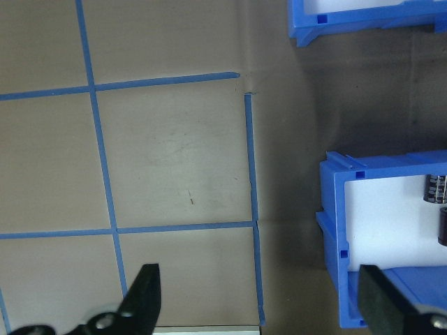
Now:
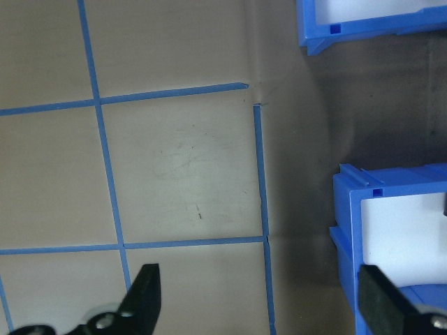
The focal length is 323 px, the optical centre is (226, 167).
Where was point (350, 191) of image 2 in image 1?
[335, 173]
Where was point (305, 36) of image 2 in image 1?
[294, 25]
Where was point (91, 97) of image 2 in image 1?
[86, 84]
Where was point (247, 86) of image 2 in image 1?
[239, 75]
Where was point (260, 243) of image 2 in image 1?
[250, 228]
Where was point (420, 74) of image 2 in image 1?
[403, 66]
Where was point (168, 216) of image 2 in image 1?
[161, 201]
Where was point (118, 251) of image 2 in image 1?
[111, 236]
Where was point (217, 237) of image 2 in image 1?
[208, 222]
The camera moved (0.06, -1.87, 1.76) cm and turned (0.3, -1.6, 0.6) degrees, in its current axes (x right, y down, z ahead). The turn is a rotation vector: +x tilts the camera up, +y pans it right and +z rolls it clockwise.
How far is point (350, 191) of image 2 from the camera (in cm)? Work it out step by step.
In image 1: (335, 173)
Lens distortion: small
Corrected for the turn = (335, 173) rotated by (-0.3, 1.6, -0.6) degrees = (345, 174)
Shift in y = 174 - 191 = -17 px
Pixels from centre = 174 - 167 = 7 px
Depth = (focal length × move down - pixels from centre × move ahead) / shift = (323 × (-1.87) - 7 × 1.76) / (-17) = (-604.01 - 12.32) / (-17) = -616.33 / (-17) = 36.3 cm
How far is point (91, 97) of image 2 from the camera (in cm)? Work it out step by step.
In image 1: (86, 84)
Lens distortion: small
Corrected for the turn = (86, 84) rotated by (-0.3, 1.6, -0.6) degrees = (96, 88)
Shift in y = 88 - 97 = -9 px, too small to triangulate
Depth ≈ 50.6 cm
